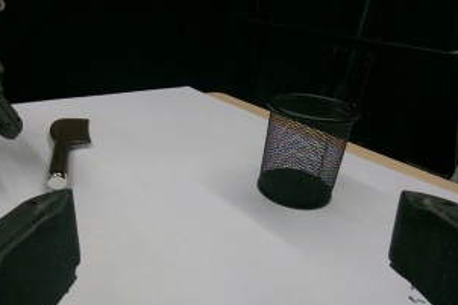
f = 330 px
Input: Let me know the length of the cup. In centimeters, please. Reply in plain English.
Output: close to 12.3 centimetres
Input: Give your best guess for how wide the cup is. In centimeters, please. Reply in plain English.
Output: Maybe 7.6 centimetres.
